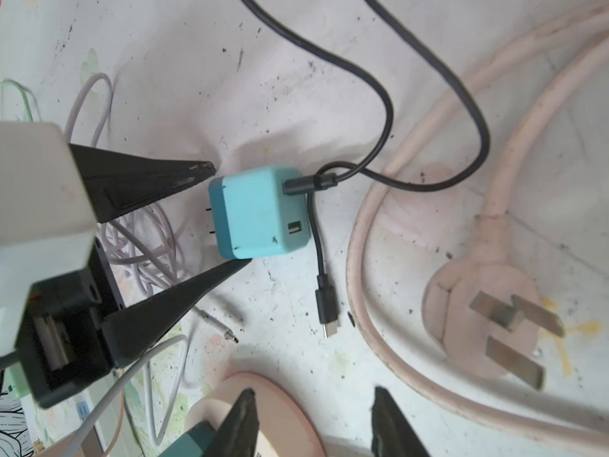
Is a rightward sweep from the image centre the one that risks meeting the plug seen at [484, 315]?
Yes.
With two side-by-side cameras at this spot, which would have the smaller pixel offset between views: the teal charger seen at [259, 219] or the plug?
The teal charger.
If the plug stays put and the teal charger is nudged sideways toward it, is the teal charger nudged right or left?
Right.
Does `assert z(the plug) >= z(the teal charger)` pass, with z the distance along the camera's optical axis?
No.
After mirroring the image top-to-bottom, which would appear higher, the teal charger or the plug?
The plug.
